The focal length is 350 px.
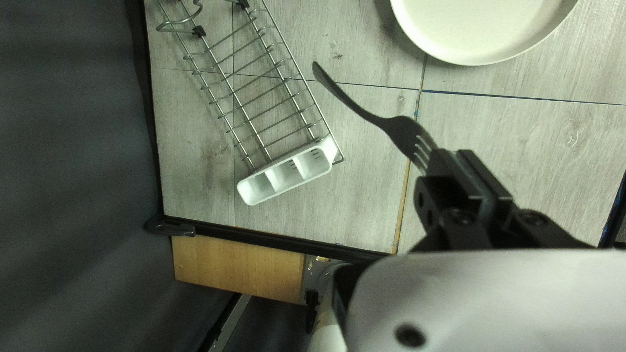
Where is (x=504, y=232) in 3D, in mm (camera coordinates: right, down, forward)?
(64, 19, 116)

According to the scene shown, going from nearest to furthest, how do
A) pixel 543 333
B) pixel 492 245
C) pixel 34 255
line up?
pixel 543 333 → pixel 492 245 → pixel 34 255

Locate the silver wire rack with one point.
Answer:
(283, 78)

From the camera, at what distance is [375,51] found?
1.772ft

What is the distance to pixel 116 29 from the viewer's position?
597 mm

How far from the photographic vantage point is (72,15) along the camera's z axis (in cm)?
52.9

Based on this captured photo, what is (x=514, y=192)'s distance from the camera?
566mm

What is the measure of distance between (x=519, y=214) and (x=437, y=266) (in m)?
0.056

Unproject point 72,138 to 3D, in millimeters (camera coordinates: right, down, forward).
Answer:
(-361, -57, 532)

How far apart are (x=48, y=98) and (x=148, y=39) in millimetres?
194

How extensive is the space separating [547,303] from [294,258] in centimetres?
65.0

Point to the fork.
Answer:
(405, 133)

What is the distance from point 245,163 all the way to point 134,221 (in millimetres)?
239

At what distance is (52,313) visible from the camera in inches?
19.94

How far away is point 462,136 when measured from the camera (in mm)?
554

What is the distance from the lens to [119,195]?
24.54 inches

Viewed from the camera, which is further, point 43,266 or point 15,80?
point 43,266

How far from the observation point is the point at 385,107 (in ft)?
1.853
